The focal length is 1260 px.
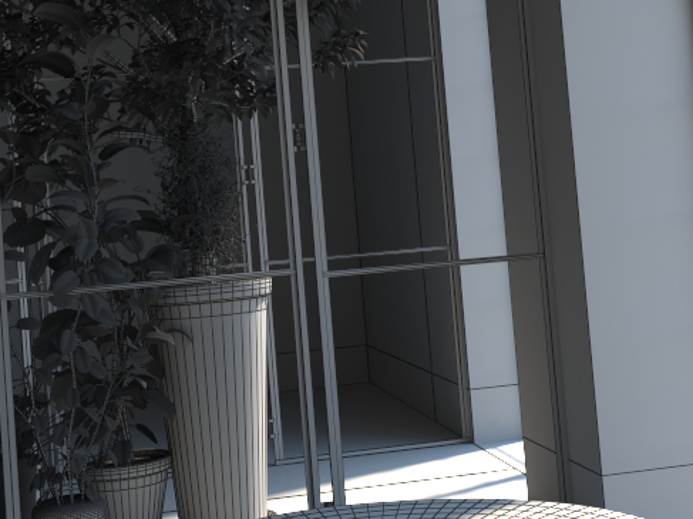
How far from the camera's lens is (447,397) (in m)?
7.91

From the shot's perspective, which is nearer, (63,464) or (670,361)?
(670,361)

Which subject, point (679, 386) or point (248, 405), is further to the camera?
point (248, 405)

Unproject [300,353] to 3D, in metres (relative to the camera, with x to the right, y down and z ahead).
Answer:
(-0.17, 0.35, 4.82)

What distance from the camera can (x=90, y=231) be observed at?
15.1ft

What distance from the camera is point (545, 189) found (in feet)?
16.2

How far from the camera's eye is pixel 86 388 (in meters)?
5.20

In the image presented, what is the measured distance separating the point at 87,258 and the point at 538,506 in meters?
1.78

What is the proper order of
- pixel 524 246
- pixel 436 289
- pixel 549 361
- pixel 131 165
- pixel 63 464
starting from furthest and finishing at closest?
pixel 131 165
pixel 436 289
pixel 63 464
pixel 524 246
pixel 549 361

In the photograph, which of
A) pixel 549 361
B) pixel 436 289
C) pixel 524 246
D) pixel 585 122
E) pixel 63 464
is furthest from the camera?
pixel 436 289

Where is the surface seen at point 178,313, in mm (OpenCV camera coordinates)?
(-716, 228, 5484)

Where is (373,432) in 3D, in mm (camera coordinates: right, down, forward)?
(174, 1088, 8058)

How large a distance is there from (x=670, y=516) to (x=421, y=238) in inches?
151

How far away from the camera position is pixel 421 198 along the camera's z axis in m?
8.15

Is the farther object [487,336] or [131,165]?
[131,165]

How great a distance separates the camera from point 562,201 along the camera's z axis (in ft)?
15.6

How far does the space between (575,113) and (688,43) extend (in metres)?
0.52

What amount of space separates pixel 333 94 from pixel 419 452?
4356 millimetres

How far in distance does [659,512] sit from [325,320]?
142 cm

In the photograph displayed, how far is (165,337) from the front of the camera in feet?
17.2

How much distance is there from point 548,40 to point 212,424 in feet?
7.15

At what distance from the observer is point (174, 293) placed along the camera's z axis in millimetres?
5449

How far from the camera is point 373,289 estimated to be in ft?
33.6
